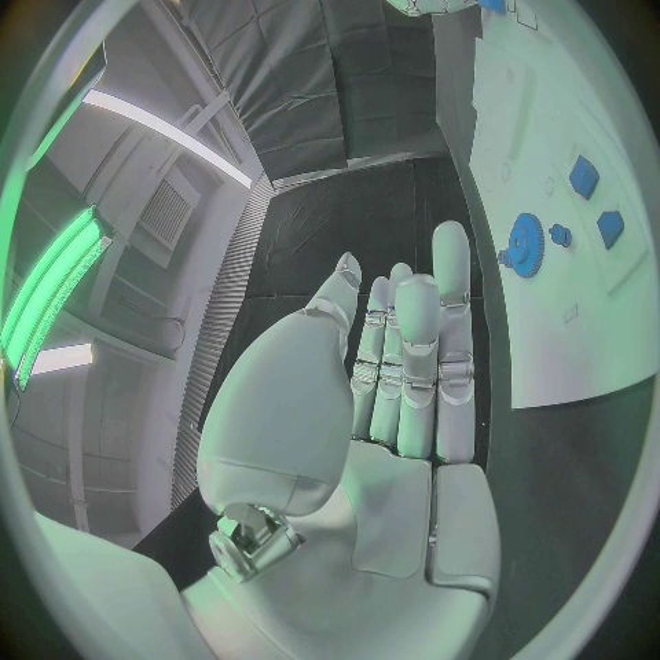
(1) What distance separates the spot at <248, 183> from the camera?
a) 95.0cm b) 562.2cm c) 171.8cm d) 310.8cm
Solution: c) 171.8cm
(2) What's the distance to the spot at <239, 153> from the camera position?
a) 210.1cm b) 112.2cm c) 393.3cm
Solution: a) 210.1cm
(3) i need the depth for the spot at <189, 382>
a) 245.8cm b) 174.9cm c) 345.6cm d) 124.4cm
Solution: d) 124.4cm
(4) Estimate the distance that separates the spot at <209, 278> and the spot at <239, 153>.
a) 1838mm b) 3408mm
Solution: a) 1838mm
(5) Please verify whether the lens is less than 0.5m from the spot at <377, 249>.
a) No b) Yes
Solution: a) No
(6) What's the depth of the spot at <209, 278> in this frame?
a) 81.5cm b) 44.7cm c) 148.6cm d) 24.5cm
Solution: c) 148.6cm
